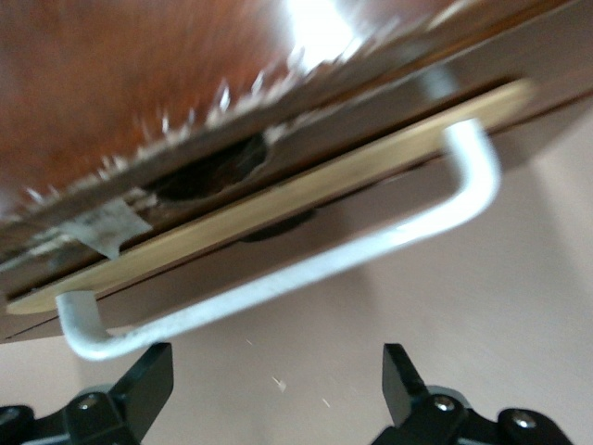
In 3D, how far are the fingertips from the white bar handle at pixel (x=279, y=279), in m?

0.066

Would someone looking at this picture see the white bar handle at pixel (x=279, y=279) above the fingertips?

yes

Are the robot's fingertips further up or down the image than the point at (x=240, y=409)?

up

